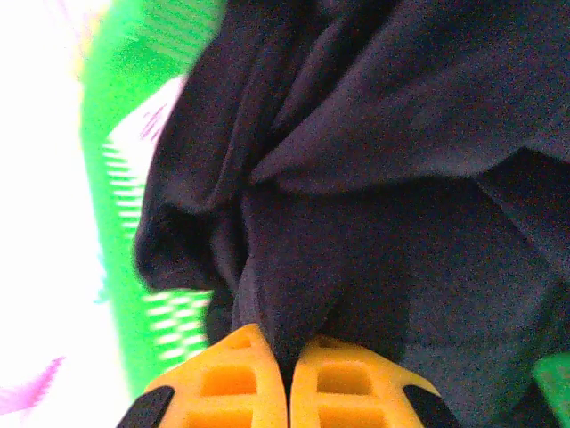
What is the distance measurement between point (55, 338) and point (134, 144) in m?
0.28

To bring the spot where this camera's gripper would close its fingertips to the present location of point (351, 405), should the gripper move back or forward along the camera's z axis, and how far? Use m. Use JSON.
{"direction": "back", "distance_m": 0.036}

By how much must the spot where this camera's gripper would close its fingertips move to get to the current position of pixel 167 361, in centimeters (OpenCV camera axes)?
(-5.1, 2.9, 6.1)

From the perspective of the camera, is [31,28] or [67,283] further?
[67,283]

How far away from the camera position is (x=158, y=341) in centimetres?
15.8

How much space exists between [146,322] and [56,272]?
214 mm

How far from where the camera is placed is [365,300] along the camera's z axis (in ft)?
0.25

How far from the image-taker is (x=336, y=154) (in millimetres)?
79

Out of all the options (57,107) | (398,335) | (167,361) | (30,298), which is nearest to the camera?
(398,335)

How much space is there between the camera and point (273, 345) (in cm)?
6.9

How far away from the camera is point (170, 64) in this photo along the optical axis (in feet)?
0.69

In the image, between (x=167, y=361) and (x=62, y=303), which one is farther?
(x=62, y=303)

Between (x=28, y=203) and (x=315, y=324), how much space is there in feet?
0.92

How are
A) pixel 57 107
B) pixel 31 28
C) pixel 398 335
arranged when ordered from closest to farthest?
1. pixel 398 335
2. pixel 31 28
3. pixel 57 107

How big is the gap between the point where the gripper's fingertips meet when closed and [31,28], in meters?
0.23

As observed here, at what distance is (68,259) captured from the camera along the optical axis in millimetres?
318

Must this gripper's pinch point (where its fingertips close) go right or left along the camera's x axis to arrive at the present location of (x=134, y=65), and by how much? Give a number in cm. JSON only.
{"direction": "left", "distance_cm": 8.7}

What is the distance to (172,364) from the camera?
153mm

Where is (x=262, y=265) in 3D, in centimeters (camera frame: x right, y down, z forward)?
(-0.4, 1.1, 7.5)

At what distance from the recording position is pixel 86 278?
0.35 m

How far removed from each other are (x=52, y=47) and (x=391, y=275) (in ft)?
0.80

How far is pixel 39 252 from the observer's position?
0.972 feet

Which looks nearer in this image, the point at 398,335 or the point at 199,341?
the point at 398,335

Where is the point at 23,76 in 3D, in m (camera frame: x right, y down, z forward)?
(-0.159, -0.086, 0.214)

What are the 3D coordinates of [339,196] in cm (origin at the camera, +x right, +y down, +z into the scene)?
(1.4, -0.4, 8.4)

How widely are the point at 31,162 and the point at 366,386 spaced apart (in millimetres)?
275

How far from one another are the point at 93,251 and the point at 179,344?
0.22 meters
